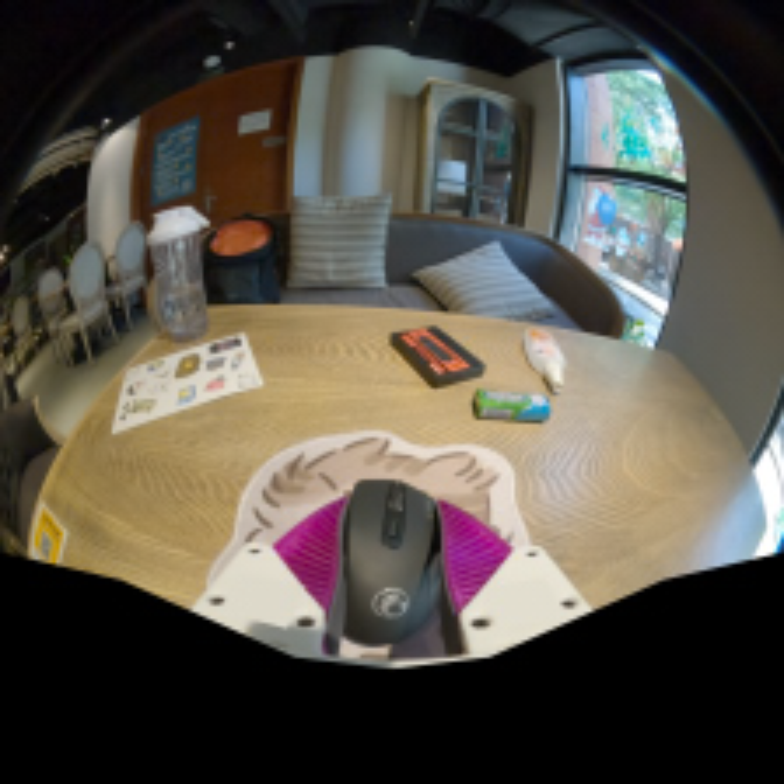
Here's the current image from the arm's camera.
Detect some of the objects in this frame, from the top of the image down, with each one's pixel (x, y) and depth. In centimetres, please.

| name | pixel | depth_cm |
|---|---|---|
| striped pillow | [334, 239] | 114.0 |
| clear plastic water bottle | [173, 239] | 30.9 |
| black backpack | [250, 274] | 102.8 |
| striped pillow | [481, 281] | 112.1 |
| gray sofa | [579, 295] | 112.6 |
| black and orange box | [428, 351] | 39.9 |
| white tube | [544, 355] | 40.5 |
| sticker sheet | [152, 390] | 31.7 |
| green cylindrical container | [491, 404] | 31.4 |
| mouse pad | [306, 477] | 24.5 |

